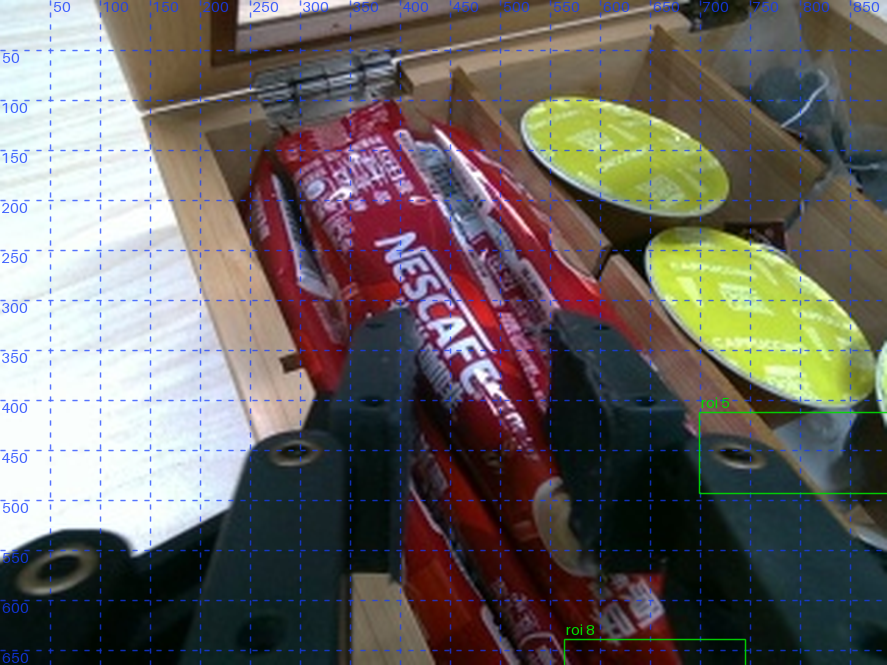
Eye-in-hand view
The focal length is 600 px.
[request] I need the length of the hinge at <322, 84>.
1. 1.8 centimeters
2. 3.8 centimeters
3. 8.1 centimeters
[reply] 2
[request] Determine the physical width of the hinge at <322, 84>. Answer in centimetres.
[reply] 1.4 centimeters
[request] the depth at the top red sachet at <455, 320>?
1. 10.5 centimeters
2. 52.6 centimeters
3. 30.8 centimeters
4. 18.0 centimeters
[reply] 1
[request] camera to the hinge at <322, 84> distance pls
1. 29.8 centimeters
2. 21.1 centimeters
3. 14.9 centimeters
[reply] 3
